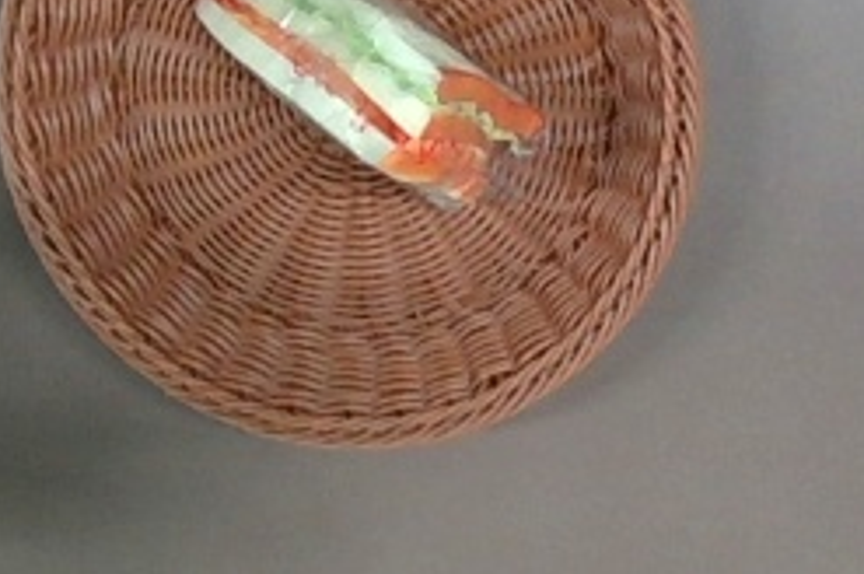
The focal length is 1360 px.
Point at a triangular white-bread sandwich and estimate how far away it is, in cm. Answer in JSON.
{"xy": [330, 43], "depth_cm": 51.9}
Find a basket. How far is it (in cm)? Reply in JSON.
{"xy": [260, 271], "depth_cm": 62.4}
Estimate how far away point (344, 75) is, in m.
0.51
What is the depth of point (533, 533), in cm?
67.1
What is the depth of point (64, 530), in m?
0.67
